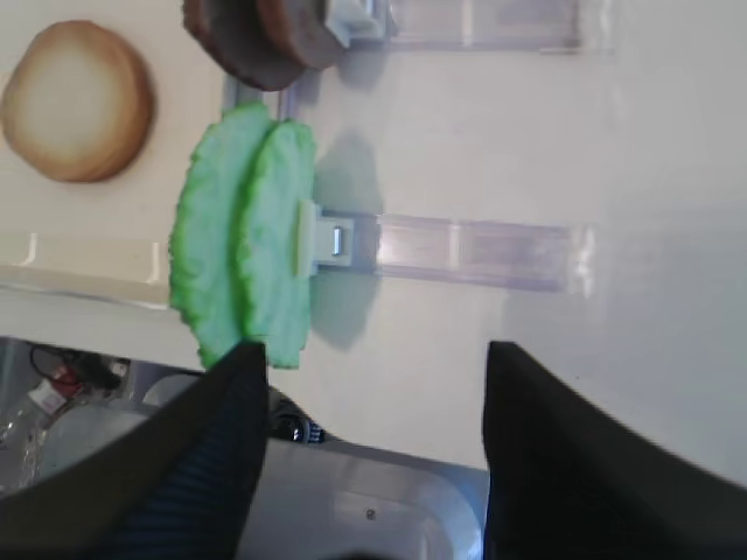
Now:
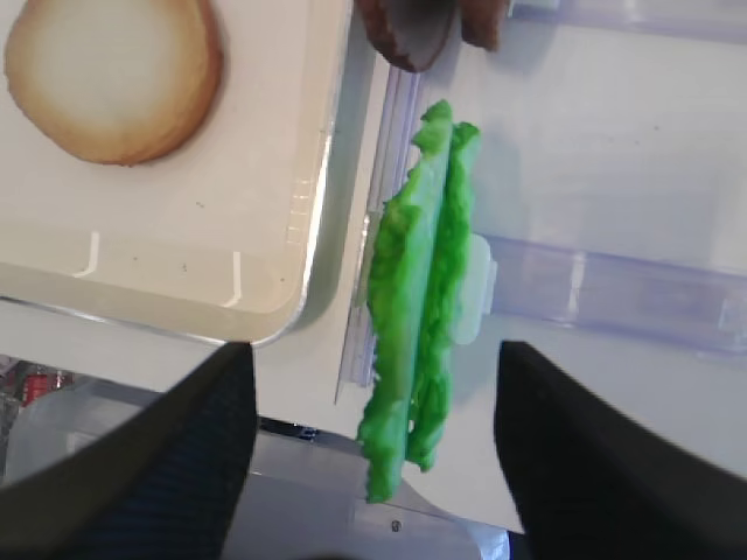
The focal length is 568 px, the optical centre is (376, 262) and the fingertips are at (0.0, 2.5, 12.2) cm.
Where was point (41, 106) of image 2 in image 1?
[26, 142]
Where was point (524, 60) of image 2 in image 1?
[368, 79]
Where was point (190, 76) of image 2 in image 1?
[124, 111]
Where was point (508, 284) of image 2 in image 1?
[368, 247]
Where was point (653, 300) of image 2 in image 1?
[477, 251]
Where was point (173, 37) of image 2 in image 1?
[113, 86]
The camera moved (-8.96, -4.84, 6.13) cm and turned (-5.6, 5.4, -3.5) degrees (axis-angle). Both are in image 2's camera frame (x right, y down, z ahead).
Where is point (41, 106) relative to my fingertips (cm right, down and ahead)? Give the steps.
Same point in image 1: (26, 142)
Lens distortion: small
With the camera's turn undone = (26, 142) rotated by (5.6, -5.4, 3.5) degrees = (-54, 47)
Parallax in x = -54 - 41 = -95 px
Pixels from centre = -54 - 376 = -430 px
Depth = (focal length * move right - pixels from centre * move ahead) / parallax = (568 * (-8.96) - (-430) * 6.13) / (-95) = (-5089.28 - (-2635.9)) / (-95) = -2453.38 / (-95) = 25.8 cm
Right of the camera = (x - centre x) * depth / focal length = (41 - 376) * 25.8 / 568 = -15.2 cm
Down from the camera = (y - centre y) * depth / focal length = (106 - 262) * 25.8 / 568 = -7.1 cm
From the fingertips = (right, down, depth) - fingertips = (-15.2, -7.1, 25.8) - (0.0, 2.5, 12.2) = (-15.2, -9.6, 13.6) cm
Between the fingers? no
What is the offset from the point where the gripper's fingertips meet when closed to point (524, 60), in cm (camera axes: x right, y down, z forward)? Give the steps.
Same point in image 1: (368, 79)
Lens distortion: small
With the camera's turn undone = (368, 79) rotated by (5.6, -5.4, 3.5) degrees = (326, 13)
Parallax in x = 326 - 524 = -198 px
Pixels from centre = 326 - 376 = -50 px
Depth = (focal length * move right - pixels from centre * move ahead) / parallax = (568 * (-8.96) - (-50) * 6.13) / (-198) = (-5089.28 - (-306.5)) / (-198) = -4782.78 / (-198) = 24.2 cm
Right of the camera = (x - centre x) * depth / focal length = (524 - 376) * 24.2 / 568 = 6.3 cm
Down from the camera = (y - centre y) * depth / focal length = (60 - 262) * 24.2 / 568 = -8.6 cm
From the fingertips = (right, down, depth) - fingertips = (6.3, -8.6, 24.2) - (0.0, 2.5, 12.2) = (6.3, -11.1, 12.0) cm
Between the fingers? no
